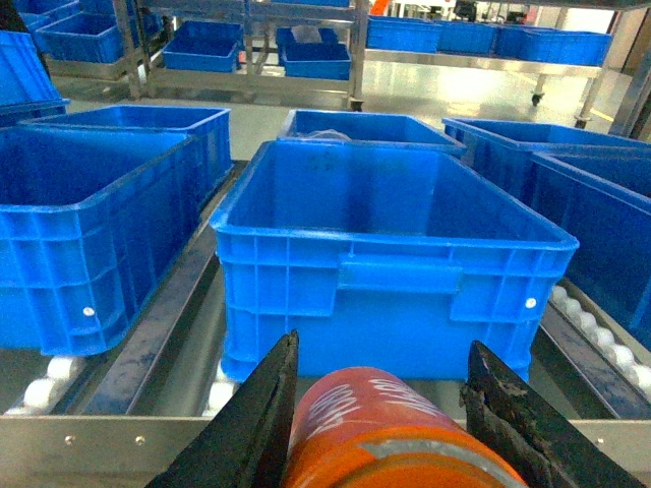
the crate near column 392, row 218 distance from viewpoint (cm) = 76.5
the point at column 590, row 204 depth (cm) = 60.0
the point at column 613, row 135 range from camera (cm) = 95.2
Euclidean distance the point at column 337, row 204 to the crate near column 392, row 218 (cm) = 10.6
